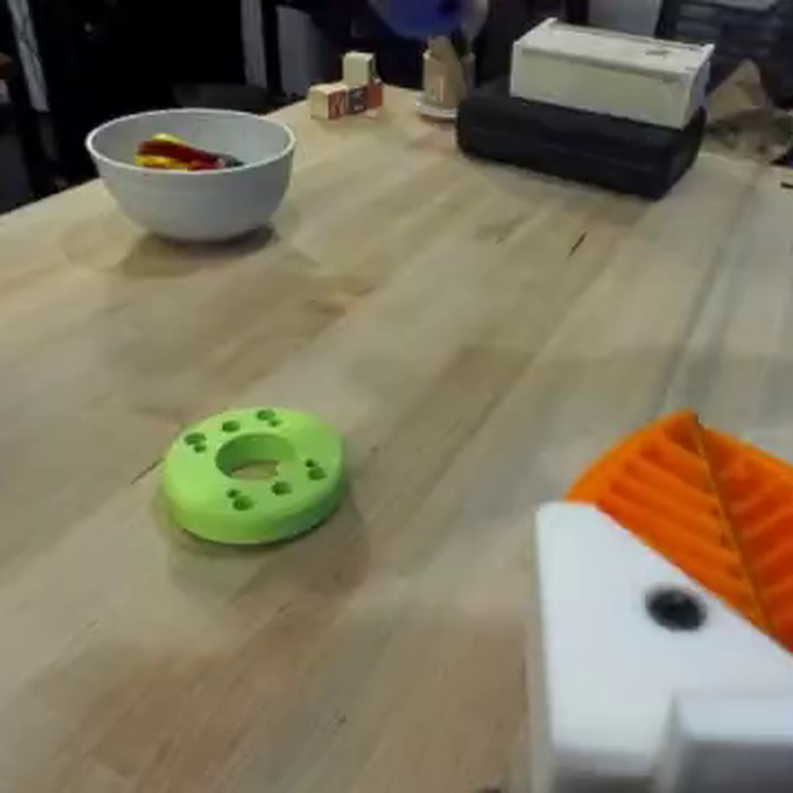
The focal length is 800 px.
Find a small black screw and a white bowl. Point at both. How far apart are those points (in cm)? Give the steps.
Small black screw: pixel (672, 606), depth ≈ 12.4 cm
White bowl: pixel (192, 205), depth ≈ 57.8 cm
Offset across the image ≈ 30.3 cm
Depth offset = 57.8 - 12.4 = 45.4 cm
Total distance = √(offset across the image² + depth offset²) = √(30.3² + 45.4²) = 54.6 cm
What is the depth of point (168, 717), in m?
0.305
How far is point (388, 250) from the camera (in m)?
0.651
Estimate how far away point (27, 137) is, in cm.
254.9
